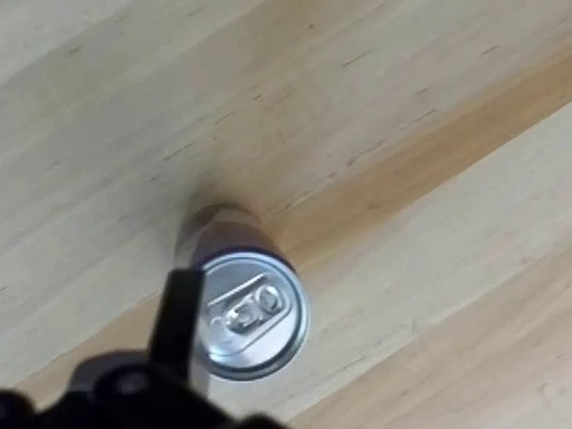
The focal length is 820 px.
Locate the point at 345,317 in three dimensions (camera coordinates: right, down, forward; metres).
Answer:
(0.033, 0.057, 0.451)

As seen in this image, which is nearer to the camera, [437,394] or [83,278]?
[83,278]

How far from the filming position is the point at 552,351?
1.548 ft

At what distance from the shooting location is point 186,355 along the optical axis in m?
0.128

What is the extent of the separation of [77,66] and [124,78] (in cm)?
2.4

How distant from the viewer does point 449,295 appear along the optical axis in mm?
458

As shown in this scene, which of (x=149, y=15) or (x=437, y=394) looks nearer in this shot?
(x=149, y=15)

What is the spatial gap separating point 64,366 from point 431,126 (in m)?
0.234

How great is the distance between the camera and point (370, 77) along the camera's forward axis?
433mm

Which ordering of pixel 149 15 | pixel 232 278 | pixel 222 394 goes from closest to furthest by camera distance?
pixel 232 278 → pixel 149 15 → pixel 222 394

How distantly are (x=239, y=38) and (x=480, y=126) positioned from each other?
13.9cm

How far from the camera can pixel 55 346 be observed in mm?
430

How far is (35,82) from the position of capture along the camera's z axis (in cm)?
40.9

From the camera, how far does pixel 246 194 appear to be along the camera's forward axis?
1.419ft

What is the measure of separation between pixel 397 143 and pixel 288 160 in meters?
0.059

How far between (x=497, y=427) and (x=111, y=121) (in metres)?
0.277

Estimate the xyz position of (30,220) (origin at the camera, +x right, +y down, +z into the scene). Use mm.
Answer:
(-131, 3, 419)

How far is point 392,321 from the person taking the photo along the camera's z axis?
45.5 centimetres

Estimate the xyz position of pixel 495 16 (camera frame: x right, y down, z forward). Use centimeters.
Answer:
(11.1, -10.6, 43.8)

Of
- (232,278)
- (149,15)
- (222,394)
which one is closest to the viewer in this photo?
(232,278)

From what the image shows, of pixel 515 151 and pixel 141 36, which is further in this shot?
pixel 515 151

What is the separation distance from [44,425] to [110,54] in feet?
1.060

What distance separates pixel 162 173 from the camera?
0.425 m
